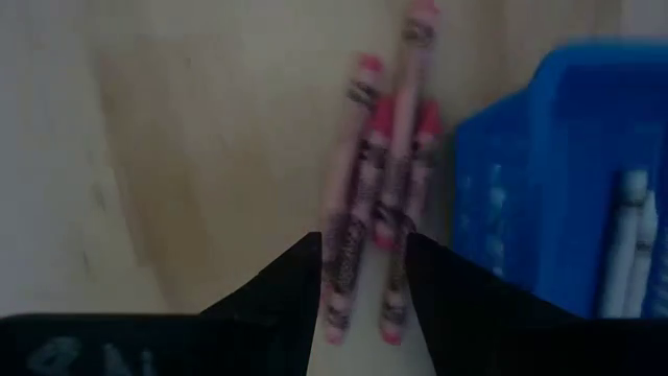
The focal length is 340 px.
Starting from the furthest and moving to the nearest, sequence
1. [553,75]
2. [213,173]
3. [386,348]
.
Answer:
[386,348] > [213,173] > [553,75]

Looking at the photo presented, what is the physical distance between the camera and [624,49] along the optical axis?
2.73 inches

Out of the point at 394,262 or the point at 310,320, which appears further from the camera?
the point at 394,262

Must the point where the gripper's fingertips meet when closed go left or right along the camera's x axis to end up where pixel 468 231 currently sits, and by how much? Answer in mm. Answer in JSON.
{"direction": "right", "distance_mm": 35}

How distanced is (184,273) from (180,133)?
0.049 metres

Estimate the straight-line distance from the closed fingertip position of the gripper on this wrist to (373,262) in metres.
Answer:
0.021

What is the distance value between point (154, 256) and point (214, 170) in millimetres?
37

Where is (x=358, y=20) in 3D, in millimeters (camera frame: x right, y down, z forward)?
(7, -57, 113)

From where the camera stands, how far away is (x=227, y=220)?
0.391 ft

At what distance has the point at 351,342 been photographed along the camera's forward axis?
0.443ft

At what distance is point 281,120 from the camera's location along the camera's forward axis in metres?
0.116

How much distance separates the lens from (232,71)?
111 mm

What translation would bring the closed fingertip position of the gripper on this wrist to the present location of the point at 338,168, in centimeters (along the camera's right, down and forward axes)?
(-0.9, -2.7, 0.9)

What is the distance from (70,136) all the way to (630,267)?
8.38 inches

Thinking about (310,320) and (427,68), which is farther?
(427,68)

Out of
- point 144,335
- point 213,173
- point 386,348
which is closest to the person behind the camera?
point 144,335

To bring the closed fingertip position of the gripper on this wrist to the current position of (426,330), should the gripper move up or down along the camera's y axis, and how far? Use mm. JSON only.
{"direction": "down", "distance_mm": 18}

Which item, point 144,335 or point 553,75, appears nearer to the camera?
point 144,335

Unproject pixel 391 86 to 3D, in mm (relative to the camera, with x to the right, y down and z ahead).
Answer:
(19, -37, 118)

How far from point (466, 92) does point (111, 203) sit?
130 millimetres

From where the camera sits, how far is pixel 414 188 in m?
0.119

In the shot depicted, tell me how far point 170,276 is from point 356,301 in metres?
0.069

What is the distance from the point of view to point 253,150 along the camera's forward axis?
116 mm

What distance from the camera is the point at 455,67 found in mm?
121

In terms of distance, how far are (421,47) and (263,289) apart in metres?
0.091

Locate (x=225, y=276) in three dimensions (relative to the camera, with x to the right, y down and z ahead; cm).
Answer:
(-4.0, 3.1, 12.3)

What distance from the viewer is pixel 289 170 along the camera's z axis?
119 mm
